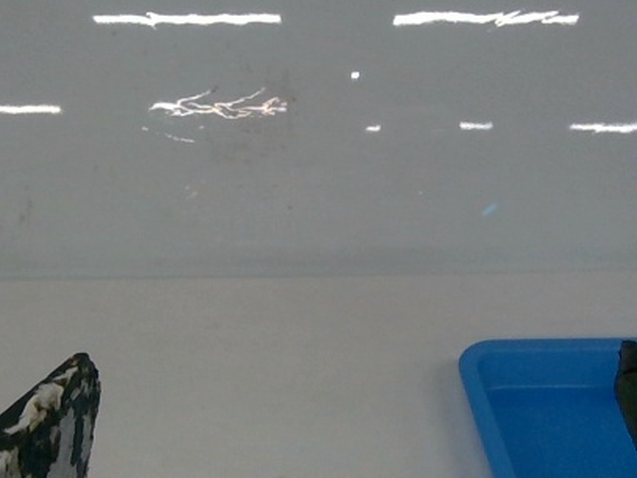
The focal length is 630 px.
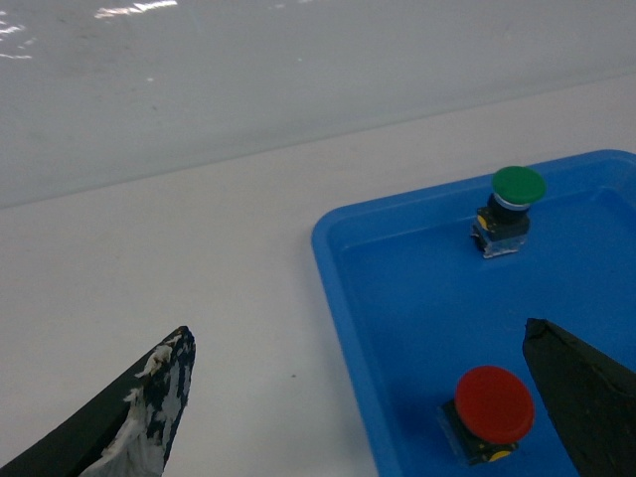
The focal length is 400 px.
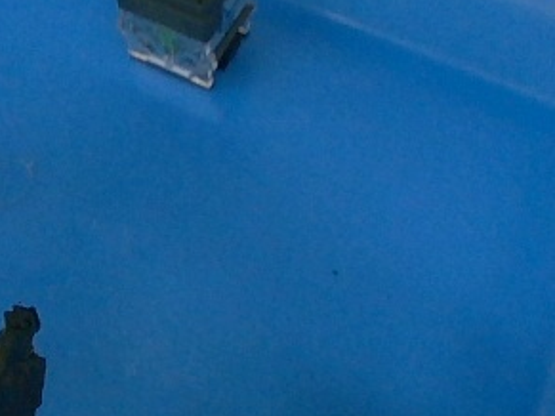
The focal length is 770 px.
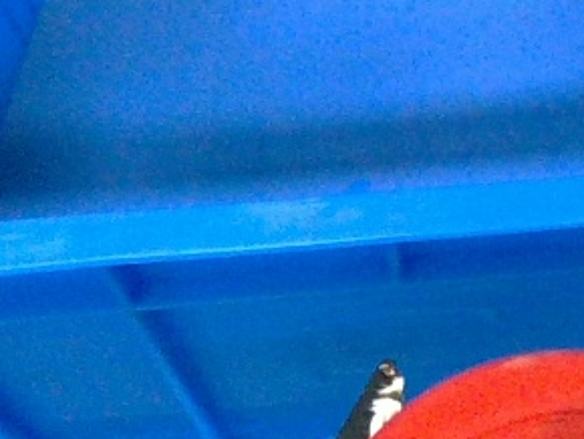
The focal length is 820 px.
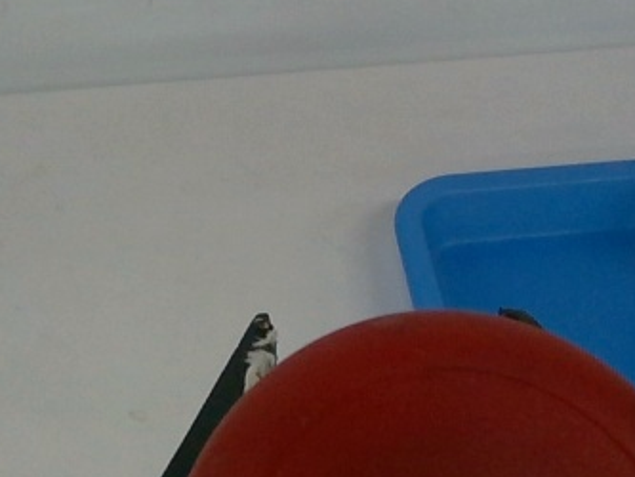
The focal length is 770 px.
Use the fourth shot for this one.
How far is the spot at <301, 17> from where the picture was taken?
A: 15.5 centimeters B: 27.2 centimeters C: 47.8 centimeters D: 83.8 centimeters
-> C
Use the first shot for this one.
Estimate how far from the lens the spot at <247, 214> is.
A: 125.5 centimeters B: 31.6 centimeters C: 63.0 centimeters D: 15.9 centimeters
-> C
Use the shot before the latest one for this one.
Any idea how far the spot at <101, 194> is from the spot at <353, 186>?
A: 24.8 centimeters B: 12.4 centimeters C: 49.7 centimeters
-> B
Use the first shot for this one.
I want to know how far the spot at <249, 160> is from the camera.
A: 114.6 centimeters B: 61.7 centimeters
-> B
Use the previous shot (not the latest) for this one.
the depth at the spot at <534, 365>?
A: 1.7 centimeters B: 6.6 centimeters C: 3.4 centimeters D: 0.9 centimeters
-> B
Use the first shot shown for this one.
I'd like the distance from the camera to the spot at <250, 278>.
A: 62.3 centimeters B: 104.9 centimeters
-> A
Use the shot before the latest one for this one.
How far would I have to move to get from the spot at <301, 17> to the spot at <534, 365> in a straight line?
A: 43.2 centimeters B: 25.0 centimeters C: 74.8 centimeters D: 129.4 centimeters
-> A
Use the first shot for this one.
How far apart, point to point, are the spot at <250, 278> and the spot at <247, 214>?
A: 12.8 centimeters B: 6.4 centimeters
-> B
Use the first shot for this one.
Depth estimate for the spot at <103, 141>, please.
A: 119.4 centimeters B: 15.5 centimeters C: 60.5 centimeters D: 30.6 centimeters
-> C
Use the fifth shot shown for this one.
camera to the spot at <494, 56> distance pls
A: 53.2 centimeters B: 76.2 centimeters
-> A
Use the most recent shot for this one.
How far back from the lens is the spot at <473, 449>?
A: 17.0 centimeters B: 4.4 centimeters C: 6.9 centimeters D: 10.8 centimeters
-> C
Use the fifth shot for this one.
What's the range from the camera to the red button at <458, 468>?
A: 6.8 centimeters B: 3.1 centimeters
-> A
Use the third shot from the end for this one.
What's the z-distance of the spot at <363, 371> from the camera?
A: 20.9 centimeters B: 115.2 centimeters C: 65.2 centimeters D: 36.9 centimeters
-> A
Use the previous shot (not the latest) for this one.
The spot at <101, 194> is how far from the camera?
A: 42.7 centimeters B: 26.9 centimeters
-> A
